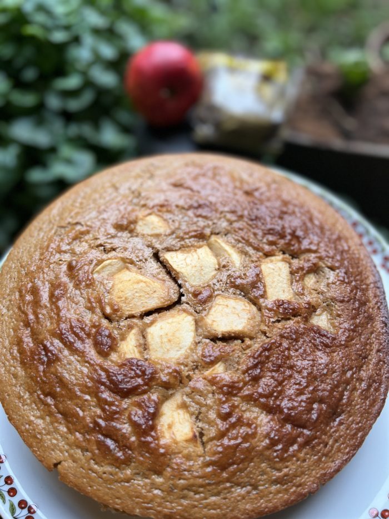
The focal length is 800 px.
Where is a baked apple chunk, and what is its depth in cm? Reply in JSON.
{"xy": [134, 289], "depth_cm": 46.8}
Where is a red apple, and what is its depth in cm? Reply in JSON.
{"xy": [163, 82], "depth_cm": 66.9}
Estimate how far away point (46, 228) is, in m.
0.499
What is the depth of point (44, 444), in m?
0.451
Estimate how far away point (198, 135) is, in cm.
68.9
